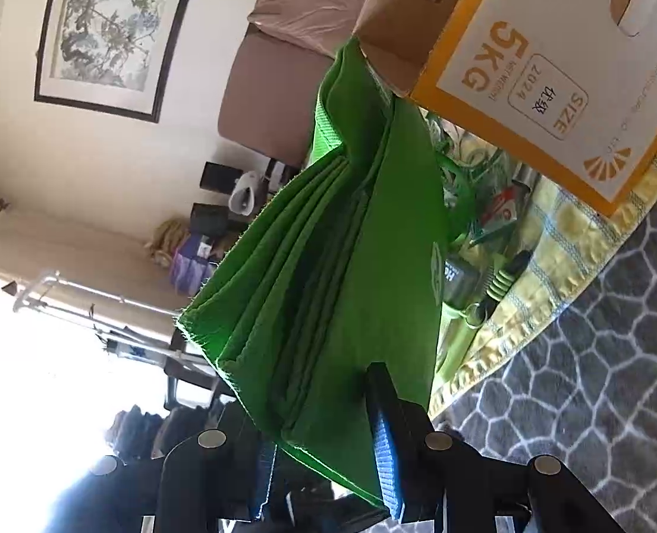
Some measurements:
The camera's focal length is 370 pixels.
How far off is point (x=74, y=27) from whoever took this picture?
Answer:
4.7 ft.
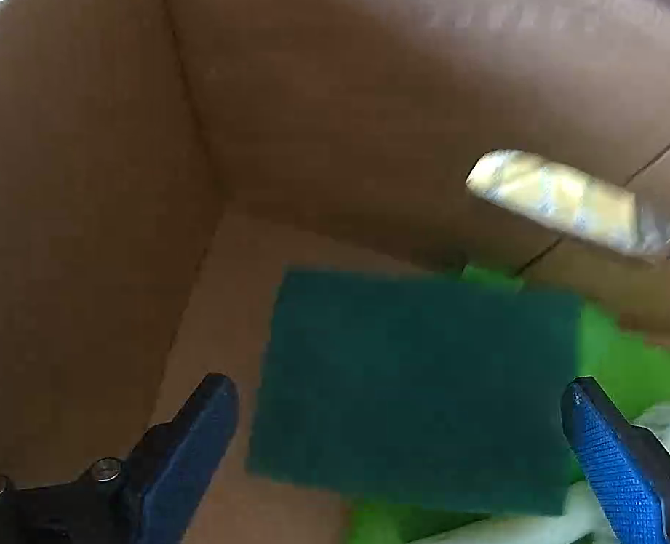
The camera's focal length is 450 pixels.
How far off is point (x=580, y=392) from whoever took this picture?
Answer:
0.3 ft.
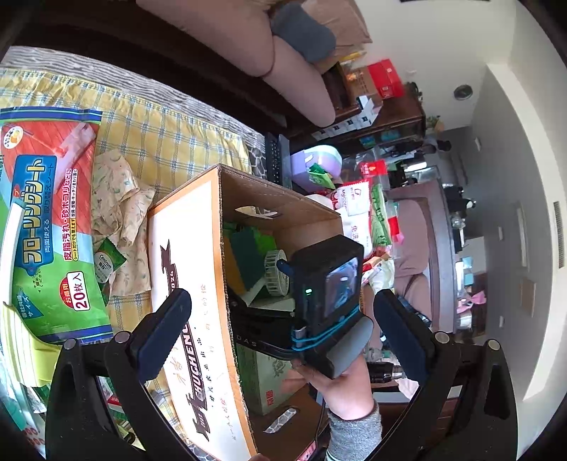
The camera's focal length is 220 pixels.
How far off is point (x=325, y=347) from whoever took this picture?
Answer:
0.5 ft.
